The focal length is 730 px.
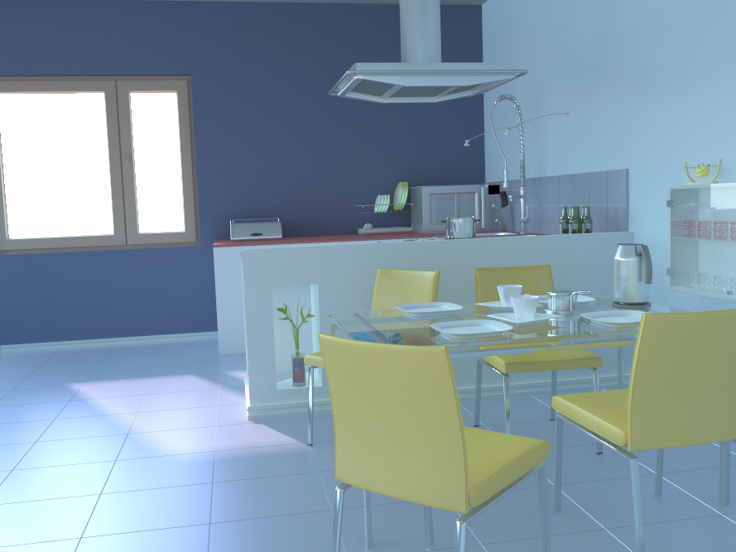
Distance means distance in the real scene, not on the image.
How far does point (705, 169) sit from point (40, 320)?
449 centimetres

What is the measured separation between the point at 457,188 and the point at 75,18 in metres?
2.99

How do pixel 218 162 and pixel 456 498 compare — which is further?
pixel 218 162

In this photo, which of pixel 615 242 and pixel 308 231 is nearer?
pixel 615 242

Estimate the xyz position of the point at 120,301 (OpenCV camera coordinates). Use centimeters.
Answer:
(-183, 19, 543)

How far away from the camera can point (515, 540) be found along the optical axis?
214 cm

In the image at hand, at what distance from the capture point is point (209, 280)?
5.53 metres

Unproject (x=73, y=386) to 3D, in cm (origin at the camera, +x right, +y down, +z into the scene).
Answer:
(-170, 64, 423)

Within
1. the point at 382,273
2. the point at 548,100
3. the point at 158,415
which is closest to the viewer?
the point at 382,273

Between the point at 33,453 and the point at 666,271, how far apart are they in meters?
2.80

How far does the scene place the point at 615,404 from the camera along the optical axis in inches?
85.3

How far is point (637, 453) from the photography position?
2.83 m

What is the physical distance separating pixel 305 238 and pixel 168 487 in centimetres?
289

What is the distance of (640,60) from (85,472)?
312 centimetres

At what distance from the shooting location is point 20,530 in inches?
91.9

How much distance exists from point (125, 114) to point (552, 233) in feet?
10.4

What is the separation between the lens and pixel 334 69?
18.2ft

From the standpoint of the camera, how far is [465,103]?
577 cm

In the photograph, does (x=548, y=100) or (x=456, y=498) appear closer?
(x=456, y=498)

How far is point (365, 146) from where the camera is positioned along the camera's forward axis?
565 cm

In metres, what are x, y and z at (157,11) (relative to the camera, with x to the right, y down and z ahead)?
(-1.52, -1.91, 5.29)

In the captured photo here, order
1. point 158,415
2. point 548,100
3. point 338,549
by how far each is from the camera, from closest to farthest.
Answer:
point 338,549 < point 158,415 < point 548,100

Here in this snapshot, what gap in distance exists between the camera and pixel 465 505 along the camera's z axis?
1563 mm
